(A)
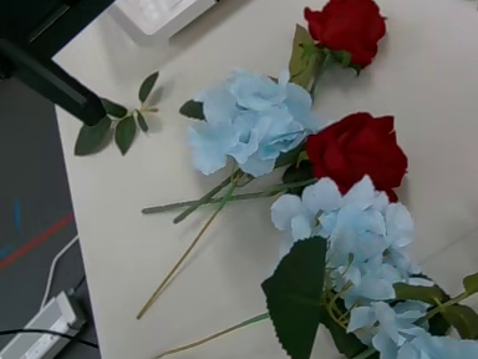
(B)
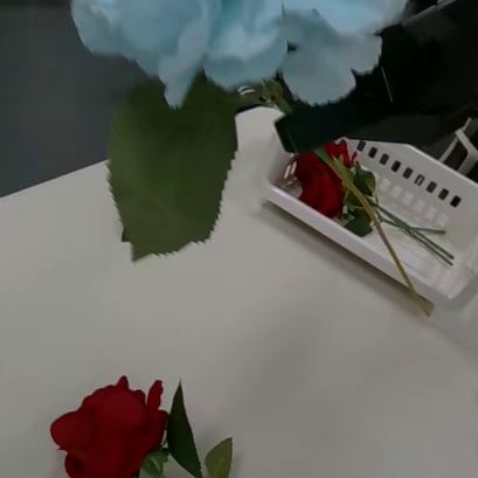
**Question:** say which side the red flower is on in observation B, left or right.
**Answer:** Left.

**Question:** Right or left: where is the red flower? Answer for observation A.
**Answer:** Right.

